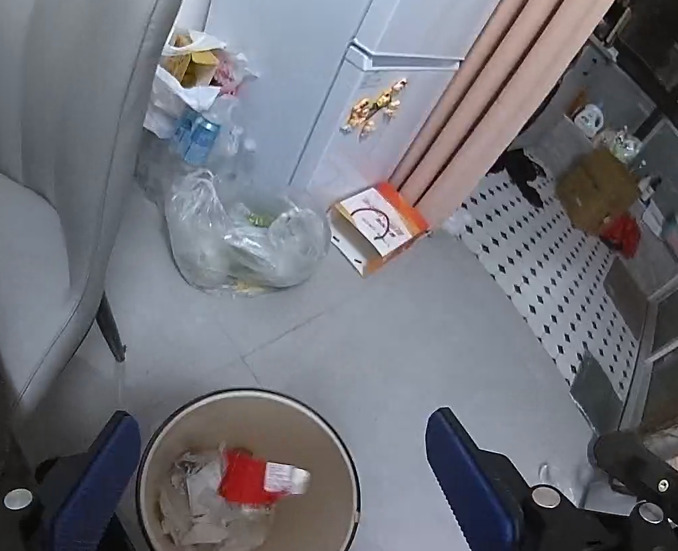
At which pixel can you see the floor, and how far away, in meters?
(382,345), 1.078 meters

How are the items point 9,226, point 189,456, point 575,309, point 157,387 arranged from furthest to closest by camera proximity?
point 575,309, point 157,387, point 189,456, point 9,226

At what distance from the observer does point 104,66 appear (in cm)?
25.3

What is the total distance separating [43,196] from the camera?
431 mm

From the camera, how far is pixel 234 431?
52.5 centimetres

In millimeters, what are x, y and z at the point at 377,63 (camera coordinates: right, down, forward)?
(87, -420, 743)

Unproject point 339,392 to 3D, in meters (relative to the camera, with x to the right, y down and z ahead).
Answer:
(0.005, 0.274, 0.950)

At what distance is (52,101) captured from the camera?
0.340 m

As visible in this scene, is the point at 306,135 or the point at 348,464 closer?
the point at 348,464

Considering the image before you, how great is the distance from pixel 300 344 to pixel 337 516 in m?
0.574

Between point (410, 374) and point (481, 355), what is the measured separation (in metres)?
0.302

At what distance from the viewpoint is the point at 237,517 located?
0.535 metres

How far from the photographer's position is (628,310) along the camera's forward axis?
1.981 meters

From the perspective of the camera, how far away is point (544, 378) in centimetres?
130.4

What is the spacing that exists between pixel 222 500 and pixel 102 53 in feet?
1.944

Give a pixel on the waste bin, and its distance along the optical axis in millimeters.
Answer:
(248, 496), 528 millimeters

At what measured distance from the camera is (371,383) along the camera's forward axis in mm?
996

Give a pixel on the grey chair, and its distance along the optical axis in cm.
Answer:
[27, 96], 35.2 cm

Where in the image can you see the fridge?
[349,9]

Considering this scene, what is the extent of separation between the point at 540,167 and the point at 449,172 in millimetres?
1623

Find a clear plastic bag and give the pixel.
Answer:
(245, 241)

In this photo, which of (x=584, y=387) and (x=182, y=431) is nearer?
(x=182, y=431)
